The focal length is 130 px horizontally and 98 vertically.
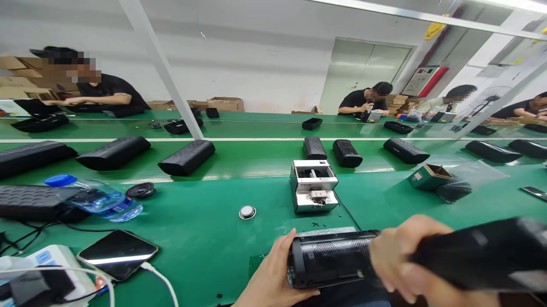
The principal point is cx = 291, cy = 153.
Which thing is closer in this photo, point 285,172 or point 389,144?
point 285,172

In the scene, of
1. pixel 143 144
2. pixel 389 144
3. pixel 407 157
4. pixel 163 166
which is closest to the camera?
pixel 163 166

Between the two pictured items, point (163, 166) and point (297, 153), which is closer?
point (163, 166)

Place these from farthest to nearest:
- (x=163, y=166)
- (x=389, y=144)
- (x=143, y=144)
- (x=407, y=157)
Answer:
(x=389, y=144)
(x=407, y=157)
(x=143, y=144)
(x=163, y=166)

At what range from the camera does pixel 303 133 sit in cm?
122.6

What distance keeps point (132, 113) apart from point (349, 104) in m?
2.445

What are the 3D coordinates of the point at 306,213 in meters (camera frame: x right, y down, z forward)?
(0.048, 0.263, 0.443)

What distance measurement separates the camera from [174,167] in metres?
0.521

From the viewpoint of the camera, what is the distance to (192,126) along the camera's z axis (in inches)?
29.95

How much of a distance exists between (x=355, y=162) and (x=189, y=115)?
921mm

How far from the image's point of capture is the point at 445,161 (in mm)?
857

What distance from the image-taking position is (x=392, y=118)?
69.25 inches

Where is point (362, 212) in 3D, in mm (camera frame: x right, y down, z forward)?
(243, 269, 457)

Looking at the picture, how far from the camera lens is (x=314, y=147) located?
677 millimetres

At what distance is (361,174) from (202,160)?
0.802 metres

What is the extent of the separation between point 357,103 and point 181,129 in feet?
6.677

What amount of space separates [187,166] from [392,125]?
5.781 ft

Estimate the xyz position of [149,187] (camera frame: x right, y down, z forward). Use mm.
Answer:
(-492, 155, 463)

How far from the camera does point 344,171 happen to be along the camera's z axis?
72.3 cm

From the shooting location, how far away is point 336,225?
416 mm

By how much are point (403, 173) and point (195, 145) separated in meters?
1.056

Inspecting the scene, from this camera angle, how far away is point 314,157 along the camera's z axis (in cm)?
62.5
